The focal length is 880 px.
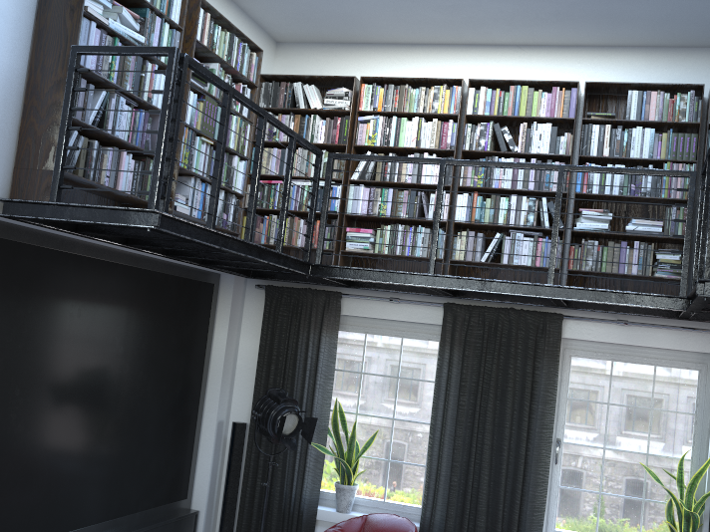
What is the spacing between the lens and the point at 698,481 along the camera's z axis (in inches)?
243

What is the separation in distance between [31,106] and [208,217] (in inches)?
43.3

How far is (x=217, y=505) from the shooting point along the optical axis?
294 inches

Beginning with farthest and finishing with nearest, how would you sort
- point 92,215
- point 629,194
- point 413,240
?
point 413,240 > point 629,194 > point 92,215

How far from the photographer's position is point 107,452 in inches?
238

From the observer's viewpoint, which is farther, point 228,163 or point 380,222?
point 380,222

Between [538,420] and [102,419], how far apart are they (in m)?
3.17

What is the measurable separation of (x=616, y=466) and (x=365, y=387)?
6.87 feet

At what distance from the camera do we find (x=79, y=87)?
482 cm

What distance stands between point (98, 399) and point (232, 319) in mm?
1754

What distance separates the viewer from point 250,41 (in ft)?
21.9

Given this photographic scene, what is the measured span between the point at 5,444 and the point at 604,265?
13.9 ft

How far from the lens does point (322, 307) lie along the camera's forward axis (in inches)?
288

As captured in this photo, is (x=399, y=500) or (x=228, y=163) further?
(x=399, y=500)

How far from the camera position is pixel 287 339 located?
7.35 meters

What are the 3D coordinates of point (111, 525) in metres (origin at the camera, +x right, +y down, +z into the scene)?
(-1.69, 1.80, 6.15)

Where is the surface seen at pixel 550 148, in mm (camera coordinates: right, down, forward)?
(1496, -894, 6723)

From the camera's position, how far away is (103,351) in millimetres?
5894

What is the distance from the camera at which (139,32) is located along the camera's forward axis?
534cm

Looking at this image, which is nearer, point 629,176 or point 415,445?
point 629,176

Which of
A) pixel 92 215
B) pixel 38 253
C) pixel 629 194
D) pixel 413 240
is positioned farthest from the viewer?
pixel 413 240

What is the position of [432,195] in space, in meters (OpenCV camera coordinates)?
(0.61, -0.55, 6.96)

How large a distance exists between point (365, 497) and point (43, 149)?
3.98 meters
